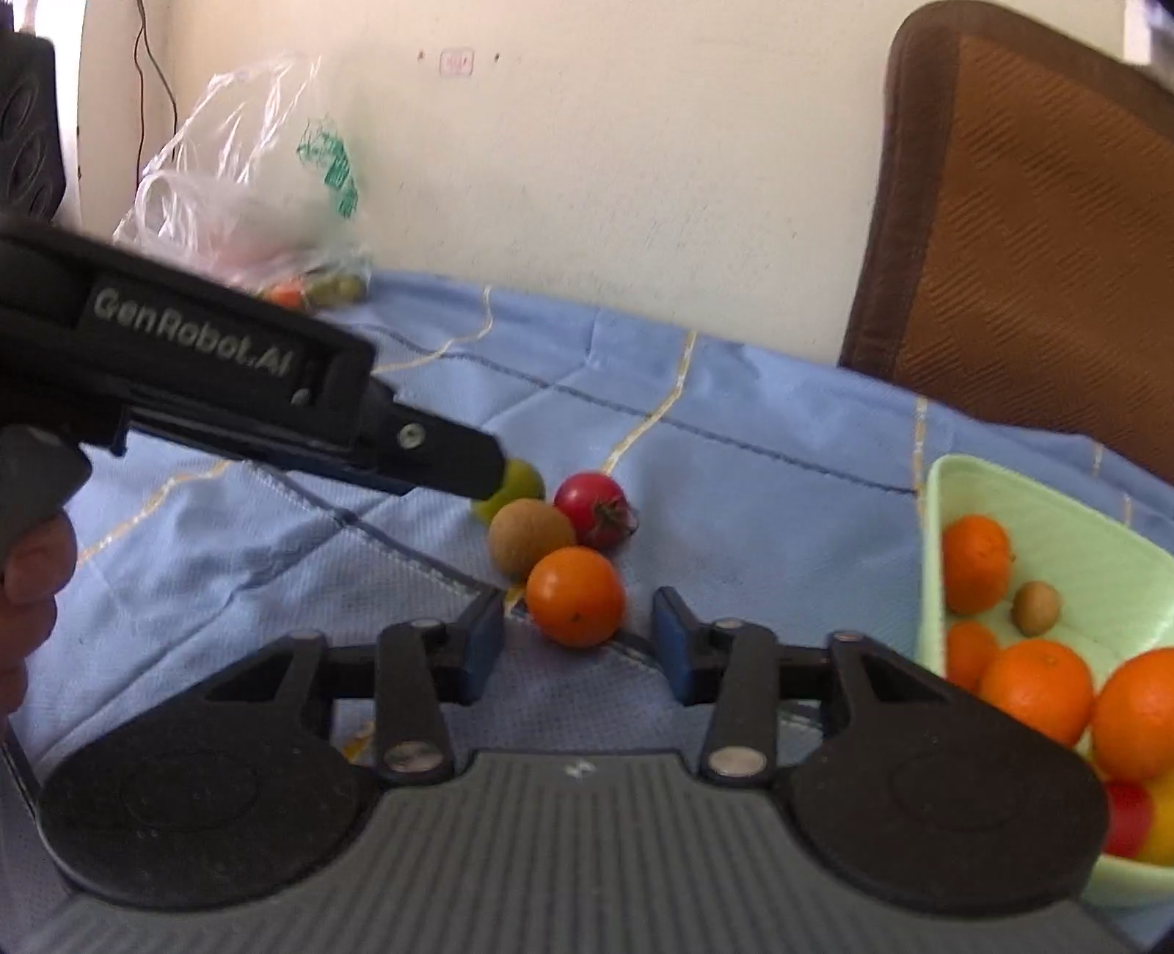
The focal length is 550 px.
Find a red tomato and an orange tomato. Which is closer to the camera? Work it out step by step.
Red tomato: pixel (593, 501), depth ≈ 18.7 cm
Orange tomato: pixel (577, 601), depth ≈ 14.8 cm
Compare the depths: 14.8 < 18.7
Answer: orange tomato
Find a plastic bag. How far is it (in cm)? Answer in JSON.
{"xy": [250, 200], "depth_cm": 36.5}
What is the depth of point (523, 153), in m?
0.356
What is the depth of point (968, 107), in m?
0.192
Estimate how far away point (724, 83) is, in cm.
27.3
